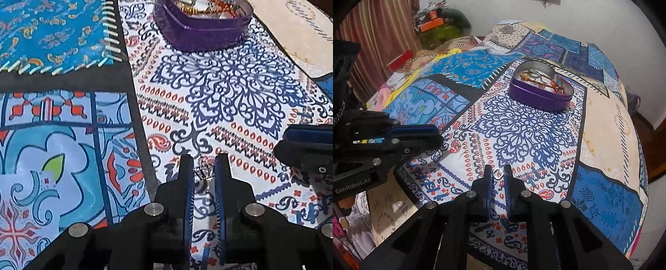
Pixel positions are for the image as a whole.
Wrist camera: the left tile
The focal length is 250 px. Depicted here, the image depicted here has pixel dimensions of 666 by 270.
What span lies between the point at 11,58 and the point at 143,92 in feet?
0.419

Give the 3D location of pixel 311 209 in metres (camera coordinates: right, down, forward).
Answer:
(0.087, 0.050, 0.130)

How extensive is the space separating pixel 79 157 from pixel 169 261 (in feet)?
0.308

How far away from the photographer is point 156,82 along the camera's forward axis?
189mm

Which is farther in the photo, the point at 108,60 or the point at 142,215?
the point at 108,60

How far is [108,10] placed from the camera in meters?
0.230

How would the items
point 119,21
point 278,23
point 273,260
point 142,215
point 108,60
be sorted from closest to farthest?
1. point 273,260
2. point 142,215
3. point 108,60
4. point 119,21
5. point 278,23

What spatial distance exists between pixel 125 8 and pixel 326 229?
10.28 inches

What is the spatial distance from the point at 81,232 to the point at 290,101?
17.8 cm

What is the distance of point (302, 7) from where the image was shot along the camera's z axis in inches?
12.32

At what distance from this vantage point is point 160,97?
0.181 m

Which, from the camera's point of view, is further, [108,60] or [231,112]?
[108,60]

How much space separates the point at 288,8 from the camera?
0.303 m

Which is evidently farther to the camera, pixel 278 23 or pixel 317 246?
pixel 278 23

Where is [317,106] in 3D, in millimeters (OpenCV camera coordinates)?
(126, -21, 179)

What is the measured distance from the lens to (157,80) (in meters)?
0.189

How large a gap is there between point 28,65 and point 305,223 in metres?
0.235

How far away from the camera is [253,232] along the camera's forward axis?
7.3 centimetres

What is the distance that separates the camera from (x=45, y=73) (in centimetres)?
18.1

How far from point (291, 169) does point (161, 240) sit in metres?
0.114

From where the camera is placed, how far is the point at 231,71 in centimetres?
20.1

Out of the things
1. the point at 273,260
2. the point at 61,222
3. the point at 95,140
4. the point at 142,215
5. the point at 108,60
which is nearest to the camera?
the point at 273,260

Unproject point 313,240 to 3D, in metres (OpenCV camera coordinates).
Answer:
(0.045, 0.036, 0.064)
